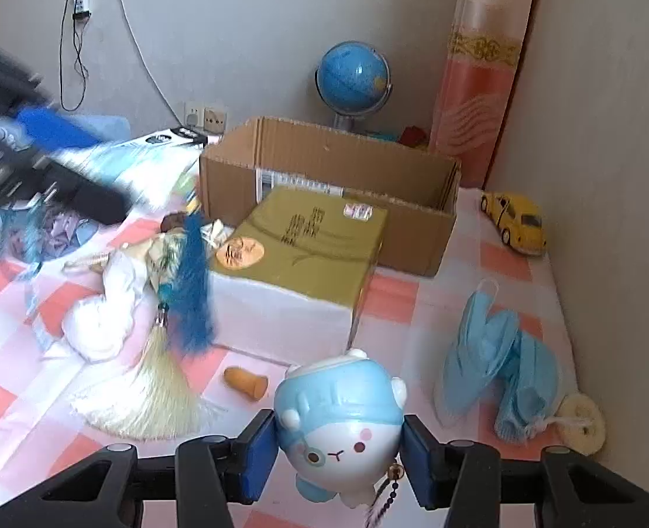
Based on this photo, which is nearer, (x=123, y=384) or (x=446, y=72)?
(x=123, y=384)

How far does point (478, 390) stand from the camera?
0.219 meters

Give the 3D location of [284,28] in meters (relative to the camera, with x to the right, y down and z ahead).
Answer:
(-0.131, -0.745, 1.228)

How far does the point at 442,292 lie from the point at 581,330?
0.125m

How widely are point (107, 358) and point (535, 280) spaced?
376mm

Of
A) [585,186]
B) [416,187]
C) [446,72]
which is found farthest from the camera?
[446,72]

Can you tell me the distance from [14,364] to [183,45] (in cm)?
138.2

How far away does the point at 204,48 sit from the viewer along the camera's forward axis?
1.313m

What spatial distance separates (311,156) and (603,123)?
31.4 centimetres

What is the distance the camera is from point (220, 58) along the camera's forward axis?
1323 millimetres

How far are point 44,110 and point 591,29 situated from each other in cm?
55.4

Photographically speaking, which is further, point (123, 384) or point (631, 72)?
point (631, 72)

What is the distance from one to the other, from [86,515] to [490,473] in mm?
75

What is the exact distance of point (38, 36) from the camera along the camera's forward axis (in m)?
1.342

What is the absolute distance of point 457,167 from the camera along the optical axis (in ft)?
1.388

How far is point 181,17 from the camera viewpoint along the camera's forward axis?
1.259 m

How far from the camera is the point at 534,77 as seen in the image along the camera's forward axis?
0.664 meters

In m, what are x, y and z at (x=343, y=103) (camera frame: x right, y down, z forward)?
(0.047, -0.440, 1.138)

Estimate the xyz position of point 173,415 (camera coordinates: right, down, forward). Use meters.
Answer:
(-0.087, 0.084, 0.227)

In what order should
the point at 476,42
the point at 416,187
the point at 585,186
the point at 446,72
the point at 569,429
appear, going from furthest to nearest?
the point at 446,72, the point at 476,42, the point at 416,187, the point at 585,186, the point at 569,429

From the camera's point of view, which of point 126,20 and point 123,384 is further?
point 126,20

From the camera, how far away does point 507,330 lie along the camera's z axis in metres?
0.255

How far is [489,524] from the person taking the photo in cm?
5.7
